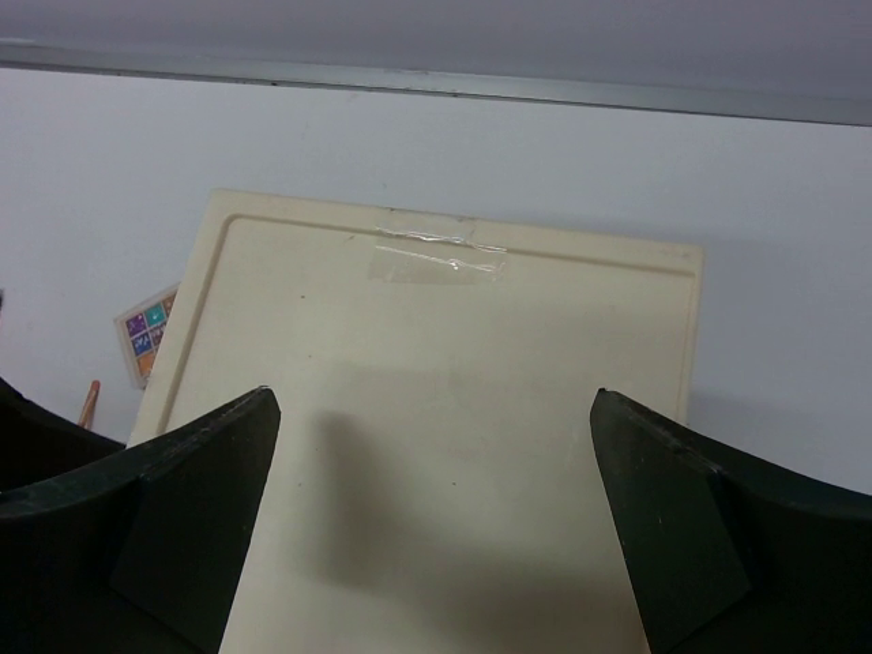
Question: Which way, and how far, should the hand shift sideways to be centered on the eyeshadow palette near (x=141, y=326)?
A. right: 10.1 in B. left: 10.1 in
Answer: B.

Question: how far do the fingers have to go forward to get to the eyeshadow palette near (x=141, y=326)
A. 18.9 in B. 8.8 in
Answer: B.

